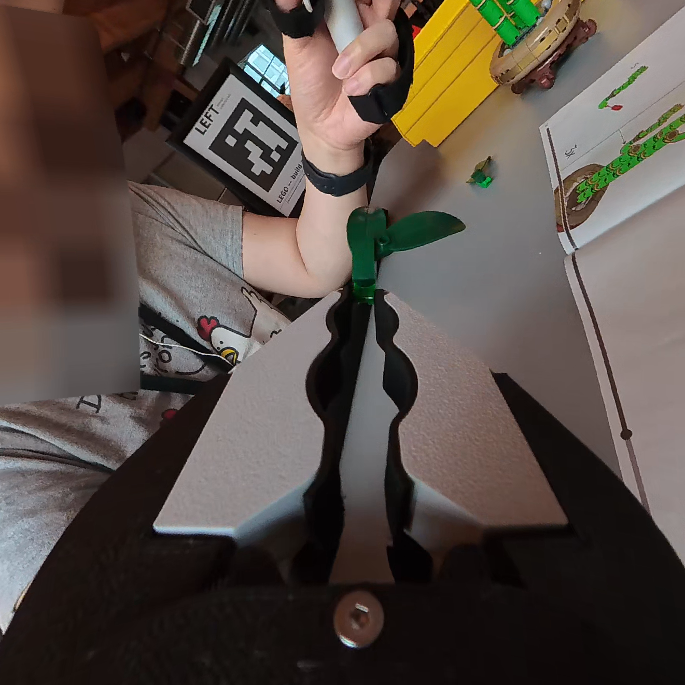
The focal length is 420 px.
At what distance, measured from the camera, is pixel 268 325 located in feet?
1.792

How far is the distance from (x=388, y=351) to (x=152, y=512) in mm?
58

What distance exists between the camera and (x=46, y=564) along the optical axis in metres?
0.065

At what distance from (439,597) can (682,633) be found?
1.21 inches

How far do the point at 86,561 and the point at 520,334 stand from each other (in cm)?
26.3

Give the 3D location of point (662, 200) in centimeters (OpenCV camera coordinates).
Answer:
(18.3, -8.1, 22.3)

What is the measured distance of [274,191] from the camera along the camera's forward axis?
38.19 inches

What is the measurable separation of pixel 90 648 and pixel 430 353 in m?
0.077

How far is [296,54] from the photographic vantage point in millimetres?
286

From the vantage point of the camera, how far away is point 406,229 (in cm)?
15.2

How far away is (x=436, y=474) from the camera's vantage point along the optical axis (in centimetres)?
7.2

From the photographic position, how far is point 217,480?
0.242ft

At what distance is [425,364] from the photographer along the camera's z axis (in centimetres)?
9.7

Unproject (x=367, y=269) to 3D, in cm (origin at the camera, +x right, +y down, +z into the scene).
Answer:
(1.0, -2.5, 14.2)

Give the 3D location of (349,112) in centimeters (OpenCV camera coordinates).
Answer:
(0.7, -17.6, 31.1)

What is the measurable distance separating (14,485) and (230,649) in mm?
376

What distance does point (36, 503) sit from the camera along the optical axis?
1.083ft

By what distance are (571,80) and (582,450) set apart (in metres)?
0.454
